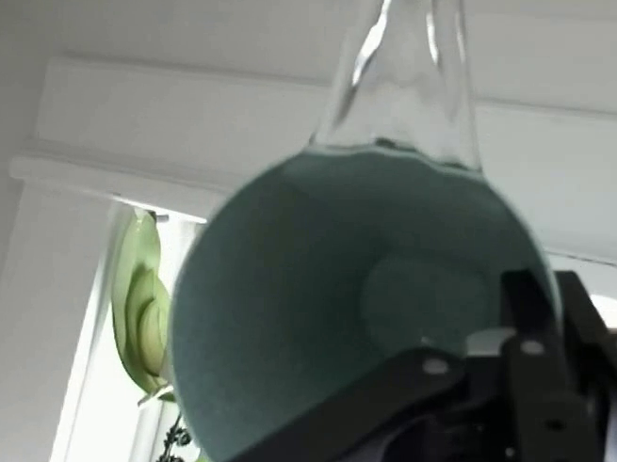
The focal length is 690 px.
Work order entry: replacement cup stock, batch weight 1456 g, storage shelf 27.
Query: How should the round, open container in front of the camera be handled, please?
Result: Grip it gently by the rim.
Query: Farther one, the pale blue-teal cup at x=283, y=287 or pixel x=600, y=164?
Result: Pixel x=600, y=164.
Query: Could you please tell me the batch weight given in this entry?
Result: 1456 g
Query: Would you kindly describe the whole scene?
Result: The camera looks up at the open mouth of a grey-green, cup-like container, with a clear, shiny piece above it and dark gripper parts at the lower right. Behind it are pale walls and white trim, and a light green, rounded object appears in front of a bright window on the left.
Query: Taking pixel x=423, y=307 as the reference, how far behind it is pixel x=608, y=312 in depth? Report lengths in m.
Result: Approx. 0.15 metres.
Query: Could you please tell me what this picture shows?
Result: It shows a close-up, upward view into a round, grey-green cup-like container with a clear, glossy piece above it, a black gripper at the lower right, and a bright window behind.
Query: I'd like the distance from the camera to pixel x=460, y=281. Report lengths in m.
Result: Approx. 0.21 metres.
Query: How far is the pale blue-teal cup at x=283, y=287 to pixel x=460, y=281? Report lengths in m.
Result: Approx. 0.06 metres.
